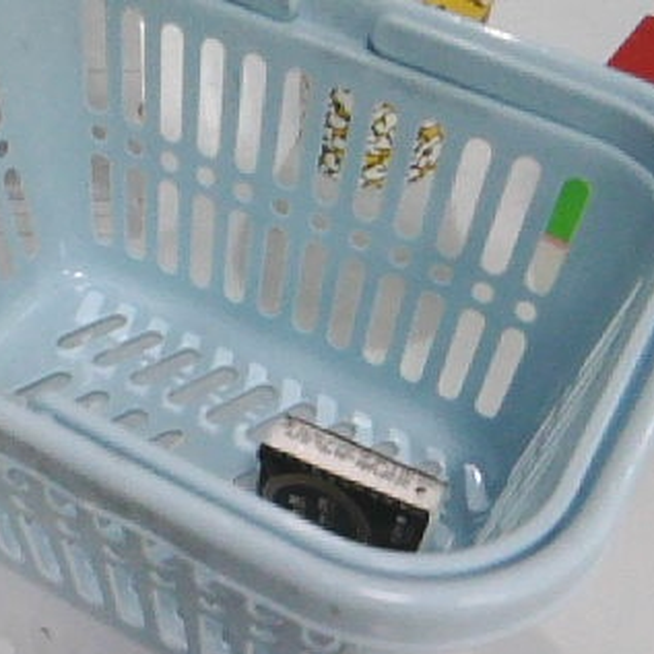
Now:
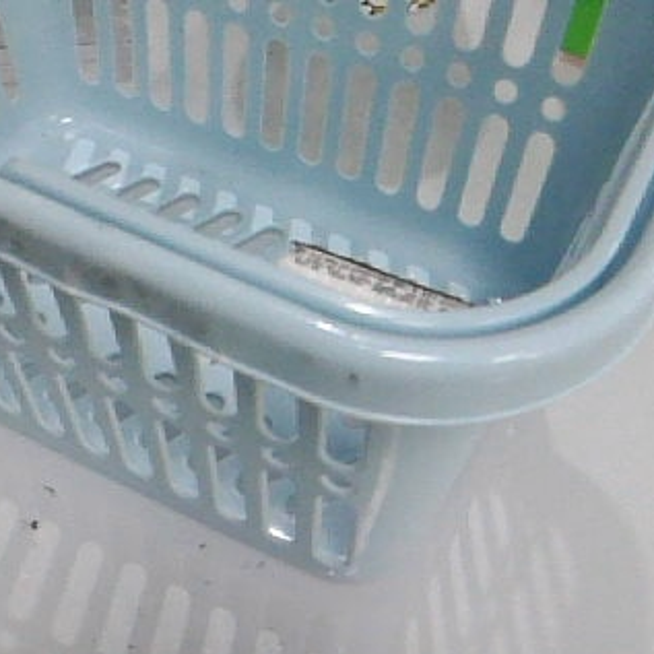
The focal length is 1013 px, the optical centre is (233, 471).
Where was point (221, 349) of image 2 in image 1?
[218, 570]
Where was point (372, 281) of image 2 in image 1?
[356, 457]
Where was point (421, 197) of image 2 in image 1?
[404, 370]
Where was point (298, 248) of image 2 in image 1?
[289, 422]
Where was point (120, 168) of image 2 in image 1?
[127, 320]
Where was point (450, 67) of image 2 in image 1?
[433, 267]
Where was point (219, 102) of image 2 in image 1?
[221, 270]
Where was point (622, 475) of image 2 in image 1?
[580, 640]
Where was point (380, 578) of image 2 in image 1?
out of view
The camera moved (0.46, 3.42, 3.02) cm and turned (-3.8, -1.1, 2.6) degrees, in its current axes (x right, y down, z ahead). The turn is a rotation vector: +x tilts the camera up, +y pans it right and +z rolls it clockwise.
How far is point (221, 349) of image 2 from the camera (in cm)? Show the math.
Same point in image 1: (218, 570)
Lens distortion: small
Corrected for the turn = (218, 570) rotated by (3.8, 1.1, -2.6) degrees = (240, 503)
Parallax in y = 503 - 349 = 154 px
Pixels from centre = 503 - 471 = 32 px
Depth = (focal length · move down - pixels from centre · move ahead) / parallax = (1013 · 3.42 - 32 · 3.02) / 154 = (3464.46 - 96.64) / 154 = 3367.82 / 154 = 21.9 cm
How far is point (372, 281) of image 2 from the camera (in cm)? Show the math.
Same point in image 1: (356, 457)
Lens distortion: small
Corrected for the turn = (356, 457) rotated by (3.8, 1.1, -2.6) degrees = (374, 383)
Parallax in y = 383 - 281 = 102 px
Pixels from centre = 383 - 471 = -88 px
Depth = (focal length · move down - pixels from centre · move ahead) / parallax = (1013 · 3.42 - (-88) · 3.02) / 102 = (3464.46 - (-265.76)) / 102 = 3730.22 / 102 = 36.6 cm
